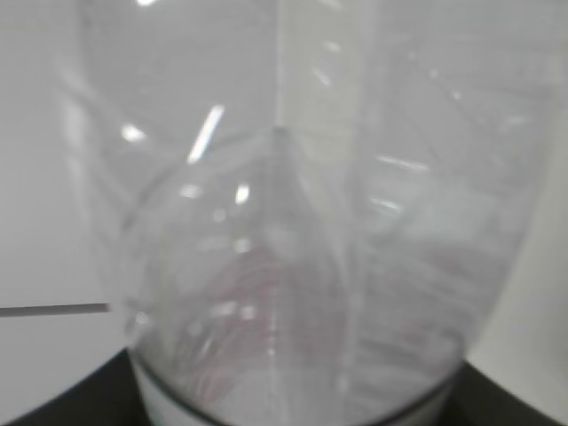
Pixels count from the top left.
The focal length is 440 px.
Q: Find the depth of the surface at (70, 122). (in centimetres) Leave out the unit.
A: 34.4
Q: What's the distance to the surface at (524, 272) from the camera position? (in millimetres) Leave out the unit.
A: 273
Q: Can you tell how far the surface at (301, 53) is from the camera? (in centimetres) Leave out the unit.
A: 33.5
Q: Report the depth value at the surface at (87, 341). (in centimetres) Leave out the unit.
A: 37.5
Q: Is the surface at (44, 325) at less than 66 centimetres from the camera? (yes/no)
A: yes
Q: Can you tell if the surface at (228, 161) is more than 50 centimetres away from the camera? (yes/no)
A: no
